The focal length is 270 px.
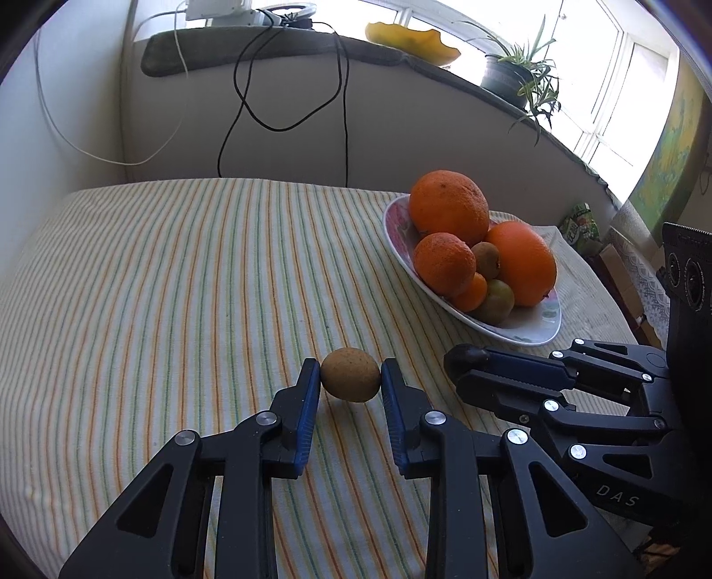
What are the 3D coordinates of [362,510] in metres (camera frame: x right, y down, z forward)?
(0.005, 0.094, 0.093)

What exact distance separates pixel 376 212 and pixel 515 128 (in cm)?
46.5

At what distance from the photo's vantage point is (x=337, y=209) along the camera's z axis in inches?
9.81

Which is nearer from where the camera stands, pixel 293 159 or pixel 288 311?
pixel 288 311

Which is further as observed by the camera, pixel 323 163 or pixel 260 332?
pixel 323 163

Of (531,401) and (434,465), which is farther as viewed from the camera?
(531,401)

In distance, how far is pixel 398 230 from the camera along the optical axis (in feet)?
0.680

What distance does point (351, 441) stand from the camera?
4.56 inches

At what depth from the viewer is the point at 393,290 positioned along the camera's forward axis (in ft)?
0.638

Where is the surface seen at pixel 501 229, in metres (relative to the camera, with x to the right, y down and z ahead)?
(0.124, -0.055, 0.195)

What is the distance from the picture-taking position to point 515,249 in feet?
0.593

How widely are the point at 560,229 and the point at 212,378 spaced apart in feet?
3.300

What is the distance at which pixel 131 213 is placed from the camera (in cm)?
18.0

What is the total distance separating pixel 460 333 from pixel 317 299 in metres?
0.103

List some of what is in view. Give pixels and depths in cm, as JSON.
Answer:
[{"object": "brown kiwi", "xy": [350, 373], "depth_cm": 11.1}, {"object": "striped tabletop", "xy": [155, 289], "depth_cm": 14.3}]

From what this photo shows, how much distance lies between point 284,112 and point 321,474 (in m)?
0.452

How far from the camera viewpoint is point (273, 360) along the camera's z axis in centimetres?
13.6

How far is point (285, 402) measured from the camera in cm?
8.8
